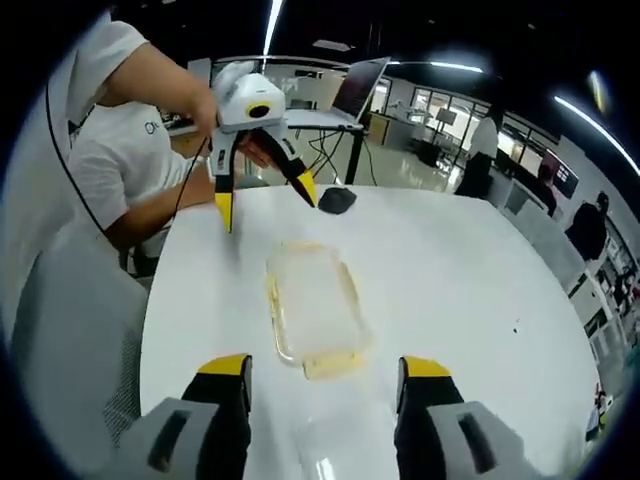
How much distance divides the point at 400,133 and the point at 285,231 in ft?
15.254

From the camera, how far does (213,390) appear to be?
0.215 ft

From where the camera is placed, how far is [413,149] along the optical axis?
404.4 cm

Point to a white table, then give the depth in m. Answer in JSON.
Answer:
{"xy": [481, 270], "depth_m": 0.370}

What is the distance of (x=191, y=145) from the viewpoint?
1.304m

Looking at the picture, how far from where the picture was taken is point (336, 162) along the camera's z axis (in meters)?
2.633

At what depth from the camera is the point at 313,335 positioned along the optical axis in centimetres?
23.6

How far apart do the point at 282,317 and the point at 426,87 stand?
6.119m

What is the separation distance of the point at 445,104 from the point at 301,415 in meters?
5.958

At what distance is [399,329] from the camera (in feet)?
0.833

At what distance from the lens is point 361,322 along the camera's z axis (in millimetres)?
257

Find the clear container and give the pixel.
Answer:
[311, 304]

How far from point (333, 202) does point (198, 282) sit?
0.293 meters

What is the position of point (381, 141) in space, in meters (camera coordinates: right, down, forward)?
(1.261, -2.343, 3.812)

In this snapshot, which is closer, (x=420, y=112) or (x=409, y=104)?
(x=420, y=112)

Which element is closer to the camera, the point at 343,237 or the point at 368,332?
the point at 368,332

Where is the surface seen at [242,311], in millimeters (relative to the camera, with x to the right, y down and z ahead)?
(-98, 72, 245)

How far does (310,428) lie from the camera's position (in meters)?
0.156
